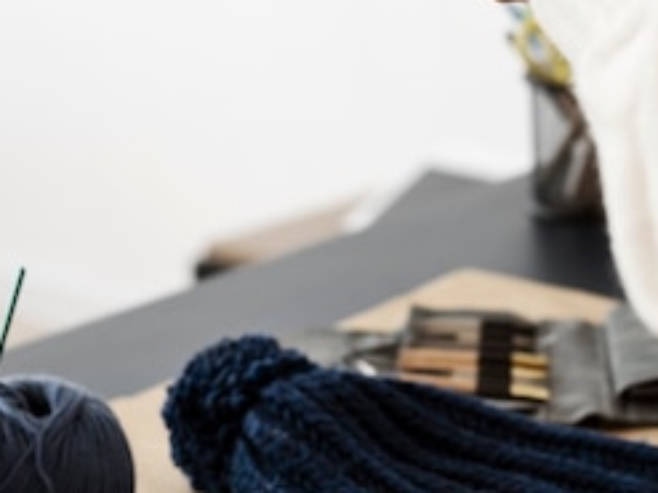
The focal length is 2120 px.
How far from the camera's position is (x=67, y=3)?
10.9 ft

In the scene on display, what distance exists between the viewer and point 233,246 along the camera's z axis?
239 cm

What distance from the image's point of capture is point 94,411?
3.73ft

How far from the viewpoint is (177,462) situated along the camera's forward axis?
1.23m

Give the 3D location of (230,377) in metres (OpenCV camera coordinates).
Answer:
(-0.06, 0.07, 1.22)

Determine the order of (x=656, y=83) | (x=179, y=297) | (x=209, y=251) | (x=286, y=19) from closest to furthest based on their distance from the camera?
(x=656, y=83), (x=179, y=297), (x=209, y=251), (x=286, y=19)

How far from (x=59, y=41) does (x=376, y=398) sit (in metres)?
2.22

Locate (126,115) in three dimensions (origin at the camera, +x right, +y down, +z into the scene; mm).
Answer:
(-311, -201, 3278)

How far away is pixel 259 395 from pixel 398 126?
1.68 m

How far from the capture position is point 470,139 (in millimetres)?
2801

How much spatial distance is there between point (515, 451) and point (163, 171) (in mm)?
2092

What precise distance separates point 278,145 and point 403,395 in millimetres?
1836

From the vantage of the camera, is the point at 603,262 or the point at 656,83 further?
the point at 603,262

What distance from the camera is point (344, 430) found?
3.89ft

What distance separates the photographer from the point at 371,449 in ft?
3.87

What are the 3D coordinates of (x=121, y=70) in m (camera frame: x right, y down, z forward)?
(-0.32, -0.27, 3.26)

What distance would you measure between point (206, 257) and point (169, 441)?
1097 millimetres

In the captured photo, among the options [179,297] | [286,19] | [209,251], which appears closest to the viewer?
[179,297]

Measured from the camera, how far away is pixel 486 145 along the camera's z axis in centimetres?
279

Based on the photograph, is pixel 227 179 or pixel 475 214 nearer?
pixel 475 214

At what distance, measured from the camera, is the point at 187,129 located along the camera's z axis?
125 inches

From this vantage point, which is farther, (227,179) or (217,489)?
(227,179)

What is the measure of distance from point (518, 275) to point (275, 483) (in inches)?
20.7
